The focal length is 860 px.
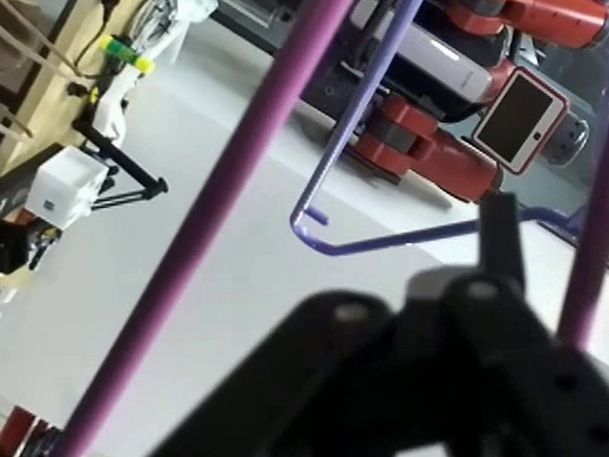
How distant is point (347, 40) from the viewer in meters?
2.468

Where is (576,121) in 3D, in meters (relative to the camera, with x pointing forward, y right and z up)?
(2.563, 0.839, 0.329)

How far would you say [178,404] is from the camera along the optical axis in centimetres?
255.5

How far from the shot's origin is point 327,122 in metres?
2.673

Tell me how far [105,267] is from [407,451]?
7.847 feet

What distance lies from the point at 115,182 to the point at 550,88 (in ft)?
4.043

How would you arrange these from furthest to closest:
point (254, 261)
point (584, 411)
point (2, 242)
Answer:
1. point (254, 261)
2. point (2, 242)
3. point (584, 411)

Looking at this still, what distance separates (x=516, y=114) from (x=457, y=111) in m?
0.180

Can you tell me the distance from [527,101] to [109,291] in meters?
1.274

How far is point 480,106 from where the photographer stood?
2467 millimetres

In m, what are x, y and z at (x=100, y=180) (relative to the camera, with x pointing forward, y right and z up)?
(2.050, -0.443, 0.112)

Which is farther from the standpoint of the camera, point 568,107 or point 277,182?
point 568,107

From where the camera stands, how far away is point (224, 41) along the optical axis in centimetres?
290.7

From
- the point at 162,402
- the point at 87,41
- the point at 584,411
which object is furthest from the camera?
the point at 162,402

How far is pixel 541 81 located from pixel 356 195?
0.665 m

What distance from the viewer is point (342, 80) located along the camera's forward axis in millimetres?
2529

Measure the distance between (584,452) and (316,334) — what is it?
0.138ft

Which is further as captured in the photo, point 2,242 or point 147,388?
point 147,388

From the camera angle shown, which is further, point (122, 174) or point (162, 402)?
point (162, 402)

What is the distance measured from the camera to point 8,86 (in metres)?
2.049

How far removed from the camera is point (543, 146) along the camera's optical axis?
99.03 inches

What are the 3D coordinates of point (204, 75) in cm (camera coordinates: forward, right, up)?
(254.7, -27.8, 44.0)

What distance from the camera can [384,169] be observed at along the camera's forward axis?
100.80 inches
